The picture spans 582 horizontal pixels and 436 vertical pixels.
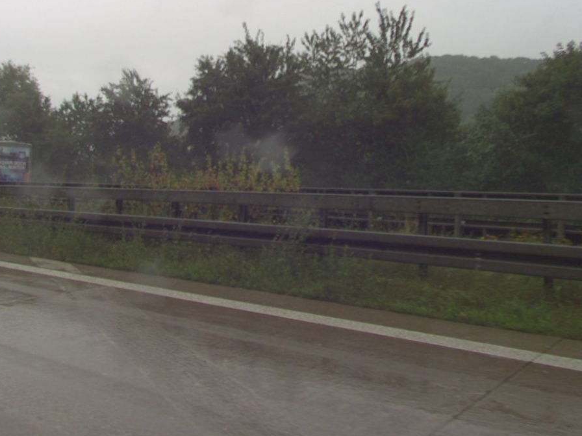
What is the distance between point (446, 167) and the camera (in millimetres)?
32477

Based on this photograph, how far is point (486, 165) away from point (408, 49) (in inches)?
296

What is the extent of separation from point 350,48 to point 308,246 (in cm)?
3018

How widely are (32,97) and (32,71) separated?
12.4 feet

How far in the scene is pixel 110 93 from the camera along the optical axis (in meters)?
47.1

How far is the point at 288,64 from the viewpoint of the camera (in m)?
38.4

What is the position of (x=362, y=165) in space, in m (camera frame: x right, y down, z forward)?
(3.63, -2.70, 34.30)

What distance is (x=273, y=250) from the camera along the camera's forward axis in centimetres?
840

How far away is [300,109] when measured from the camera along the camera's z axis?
36.4m

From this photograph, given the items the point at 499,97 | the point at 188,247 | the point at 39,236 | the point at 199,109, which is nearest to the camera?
the point at 188,247

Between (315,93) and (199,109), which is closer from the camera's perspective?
(315,93)

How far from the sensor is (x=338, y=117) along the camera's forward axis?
3451cm

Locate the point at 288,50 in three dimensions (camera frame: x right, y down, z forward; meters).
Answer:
(-0.20, -9.68, 38.24)

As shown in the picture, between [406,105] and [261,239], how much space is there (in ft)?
81.2

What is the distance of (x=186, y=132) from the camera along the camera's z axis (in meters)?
41.5

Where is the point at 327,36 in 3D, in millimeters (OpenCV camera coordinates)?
(2055, -10280, 37412)

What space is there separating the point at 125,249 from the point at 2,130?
50771mm

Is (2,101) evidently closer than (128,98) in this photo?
No

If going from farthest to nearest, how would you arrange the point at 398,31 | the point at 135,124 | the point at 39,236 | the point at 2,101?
the point at 2,101 > the point at 135,124 > the point at 398,31 > the point at 39,236

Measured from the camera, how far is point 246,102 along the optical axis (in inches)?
1450

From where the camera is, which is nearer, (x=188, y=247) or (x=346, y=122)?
(x=188, y=247)

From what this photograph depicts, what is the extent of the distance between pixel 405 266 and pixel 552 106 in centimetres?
2667

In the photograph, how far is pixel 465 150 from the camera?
32.6 metres
